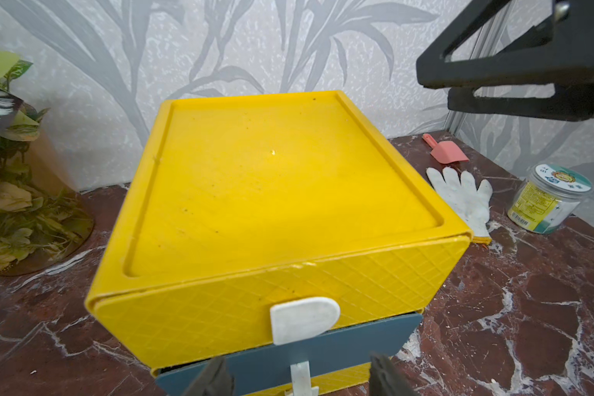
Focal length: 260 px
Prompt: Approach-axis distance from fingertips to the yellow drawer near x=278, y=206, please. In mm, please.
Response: 79 mm.

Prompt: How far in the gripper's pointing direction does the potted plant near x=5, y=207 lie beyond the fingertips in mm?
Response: 230 mm.

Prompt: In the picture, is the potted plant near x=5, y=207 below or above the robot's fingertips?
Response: Above.

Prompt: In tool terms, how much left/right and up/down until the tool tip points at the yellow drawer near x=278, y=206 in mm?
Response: 12 mm left; 26 mm up.

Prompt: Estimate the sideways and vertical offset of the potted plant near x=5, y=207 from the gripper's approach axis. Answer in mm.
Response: 361 mm left; 41 mm down.

